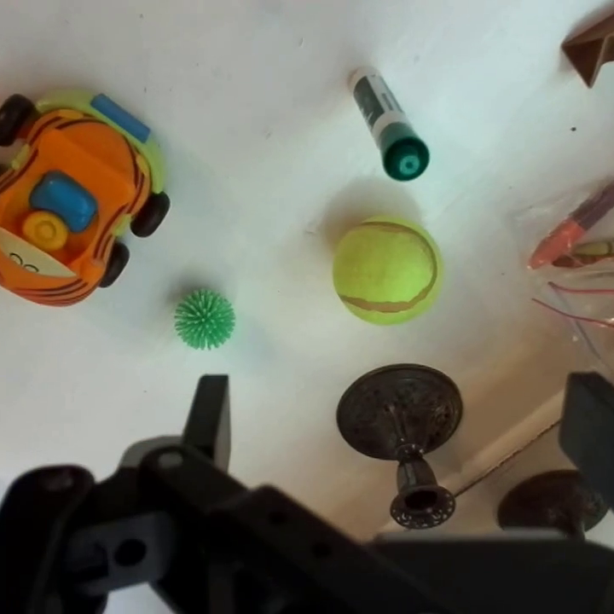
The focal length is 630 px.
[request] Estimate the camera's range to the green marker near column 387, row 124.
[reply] 9.9in
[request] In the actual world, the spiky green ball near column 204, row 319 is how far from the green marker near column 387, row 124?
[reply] 7.1in
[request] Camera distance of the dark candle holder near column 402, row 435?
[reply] 17.4in
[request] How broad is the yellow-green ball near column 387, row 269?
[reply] 2.4in
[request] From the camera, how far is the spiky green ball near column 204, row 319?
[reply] 15.2in
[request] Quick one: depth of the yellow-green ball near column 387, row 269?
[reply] 13.0in
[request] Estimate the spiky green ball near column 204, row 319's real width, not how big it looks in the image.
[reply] 1.5in
